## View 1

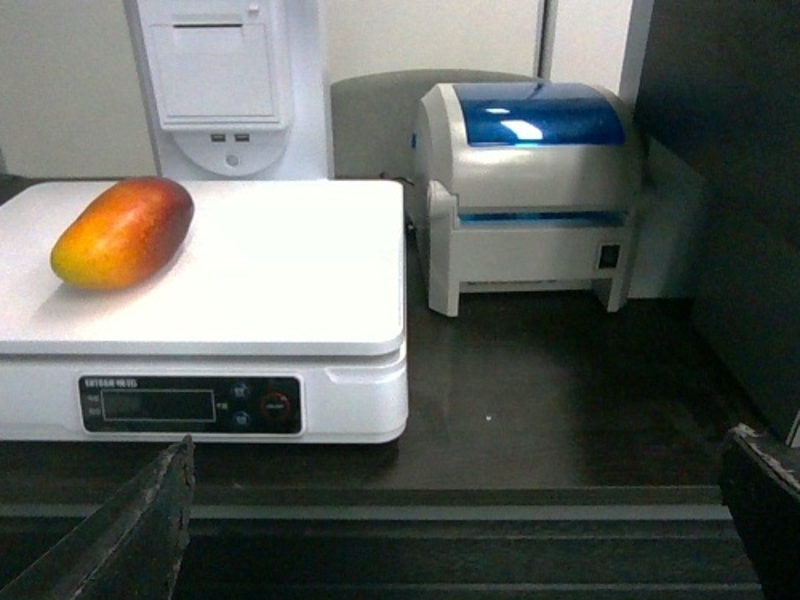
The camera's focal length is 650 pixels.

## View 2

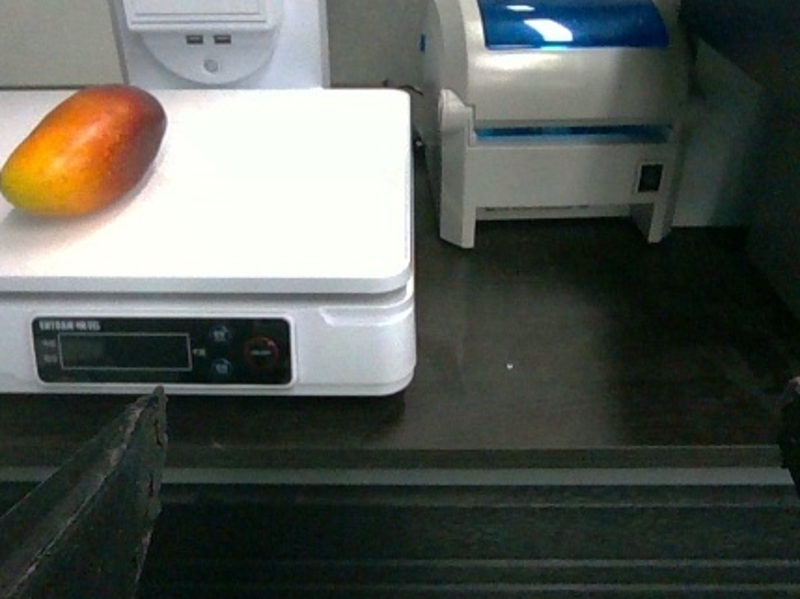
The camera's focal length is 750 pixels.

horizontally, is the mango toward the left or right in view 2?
left
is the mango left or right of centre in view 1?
left
